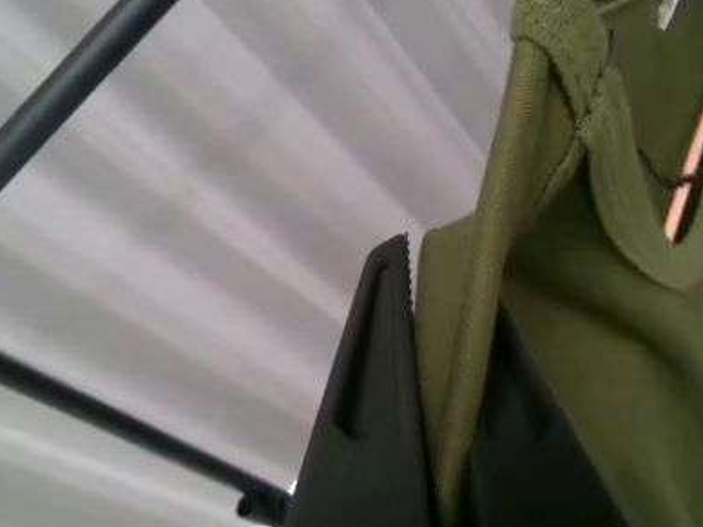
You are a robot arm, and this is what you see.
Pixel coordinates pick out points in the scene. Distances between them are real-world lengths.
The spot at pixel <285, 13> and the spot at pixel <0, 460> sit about 98.7 centimeters from each other.
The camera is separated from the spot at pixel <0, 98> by 88.2 centimeters.
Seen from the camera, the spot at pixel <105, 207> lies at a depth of 103.5 centimeters.
